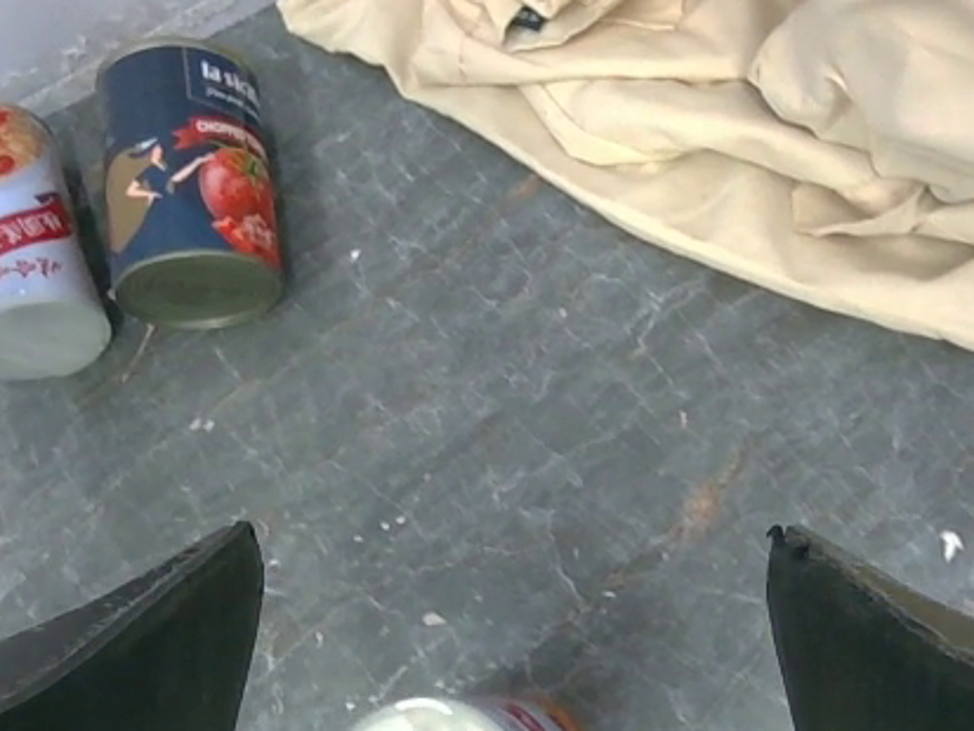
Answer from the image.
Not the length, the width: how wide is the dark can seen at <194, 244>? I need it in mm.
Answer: 68 mm
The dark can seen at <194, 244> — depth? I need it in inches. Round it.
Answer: 15 in
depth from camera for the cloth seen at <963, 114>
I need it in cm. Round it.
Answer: 28 cm
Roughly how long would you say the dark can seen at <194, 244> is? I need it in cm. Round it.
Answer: 13 cm
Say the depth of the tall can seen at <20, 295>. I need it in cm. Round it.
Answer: 40 cm
